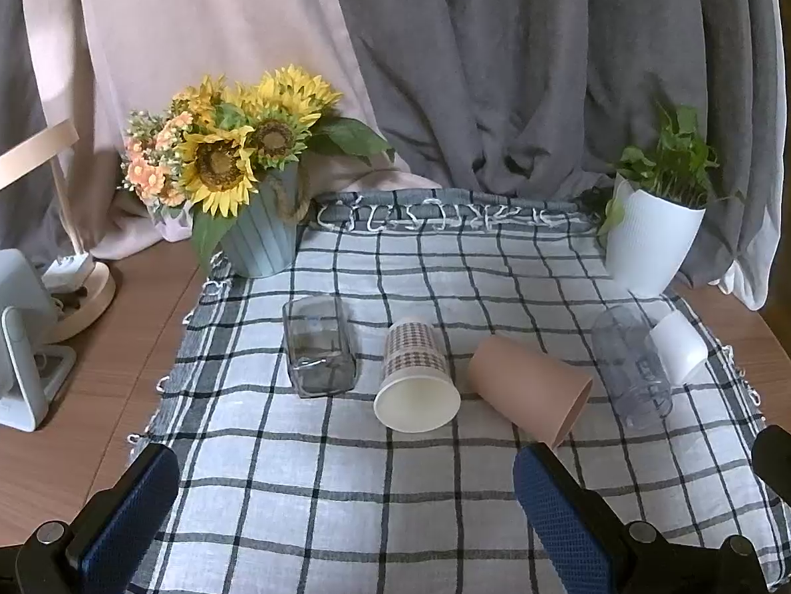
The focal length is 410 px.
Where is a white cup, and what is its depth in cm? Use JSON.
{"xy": [418, 399], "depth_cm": 34.4}
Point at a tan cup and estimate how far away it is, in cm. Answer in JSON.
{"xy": [541, 393], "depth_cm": 30.9}
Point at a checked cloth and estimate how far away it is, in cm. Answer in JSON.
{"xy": [326, 547], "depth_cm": 29.2}
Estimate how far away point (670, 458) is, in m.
0.297
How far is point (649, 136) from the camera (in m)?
0.451
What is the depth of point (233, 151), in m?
0.369
